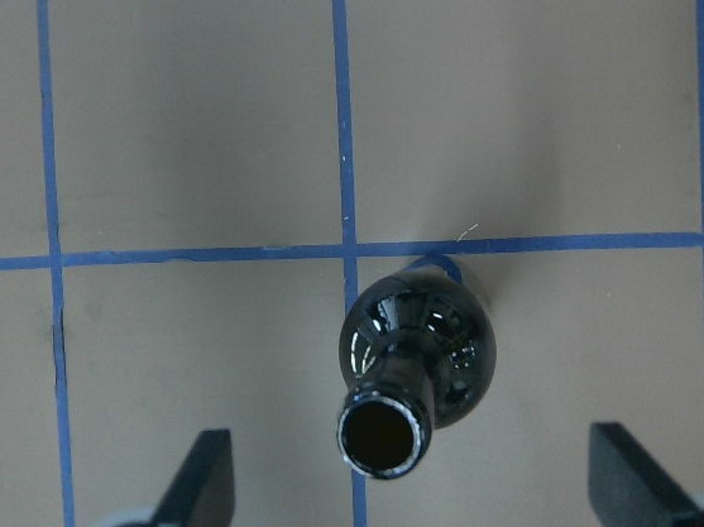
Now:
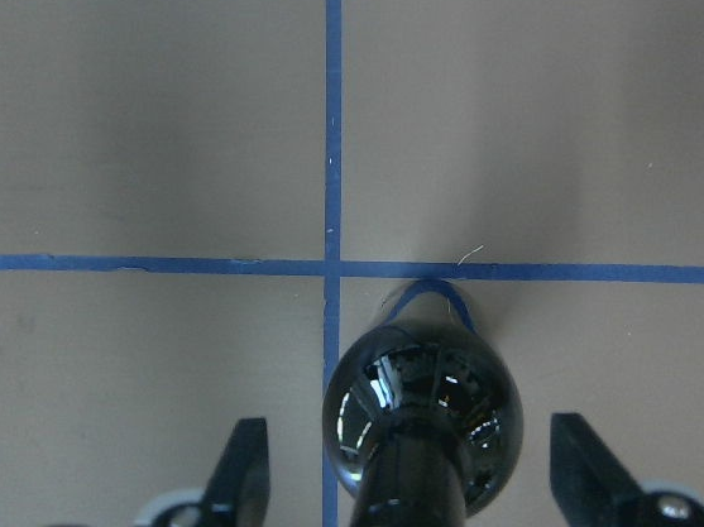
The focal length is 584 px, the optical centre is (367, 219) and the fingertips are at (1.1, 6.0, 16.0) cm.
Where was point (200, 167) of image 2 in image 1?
[234, 170]
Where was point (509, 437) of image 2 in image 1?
[483, 361]
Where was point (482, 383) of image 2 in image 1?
[462, 319]
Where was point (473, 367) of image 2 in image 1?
[456, 307]
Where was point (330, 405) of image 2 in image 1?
[344, 345]
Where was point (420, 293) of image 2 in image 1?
[423, 266]
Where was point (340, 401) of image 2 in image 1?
[351, 340]
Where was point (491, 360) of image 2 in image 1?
[471, 303]
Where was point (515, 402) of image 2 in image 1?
[488, 335]
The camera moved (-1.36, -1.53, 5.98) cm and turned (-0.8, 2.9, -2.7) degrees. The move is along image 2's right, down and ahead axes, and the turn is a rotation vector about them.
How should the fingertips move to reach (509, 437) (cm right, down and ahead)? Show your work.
Same point in image 1: (483, 361)
Lens distortion: small
With the camera's turn undone = (483, 361) rotated by (0.8, -2.9, 2.7) degrees = (446, 356)
Shift in y = 356 - 437 = -81 px
Pixels from centre = 356 - 219 = 137 px
Depth = (focal length · move down - pixels from centre · move ahead) / shift = (584 · (-1.53) - 137 · 5.98) / (-81) = (-893.52 - 819.26) / (-81) = -1712.78 / (-81) = 21.1 cm
Right of the camera = (x - centre x) · depth / focal length = (509 - 367) · 21.1 / 584 = 5.1 cm
Down from the camera = (y - centre y) · depth / focal length = (437 - 219) · 21.1 / 584 = 7.9 cm
Offset = (right, down, depth) - fingertips = (5.1, 7.9, 21.1) - (1.1, 6.0, 16.0) = (4.0, 1.9, 5.1) cm
Would the fingertips close on that exact spot? no
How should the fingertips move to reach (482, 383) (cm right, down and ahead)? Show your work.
Same point in image 1: (462, 319)
Lens distortion: small
With the camera's turn undone = (462, 319) rotated by (0.8, -2.9, 2.7) degrees = (427, 314)
Shift in y = 314 - 383 = -69 px
Pixels from centre = 314 - 219 = 95 px
Depth = (focal length · move down - pixels from centre · move ahead) / shift = (584 · (-1.53) - 95 · 5.98) / (-69) = (-893.52 - 568.1) / (-69) = -1461.62 / (-69) = 21.2 cm
Right of the camera = (x - centre x) · depth / focal length = (482 - 367) · 21.2 / 584 = 4.2 cm
Down from the camera = (y - centre y) · depth / focal length = (383 - 219) · 21.2 / 584 = 6.0 cm
Offset = (right, down, depth) - fingertips = (4.2, 6.0, 21.2) - (1.1, 6.0, 16.0) = (3.1, 0.0, 5.2) cm
Would the fingertips close on that exact spot? no
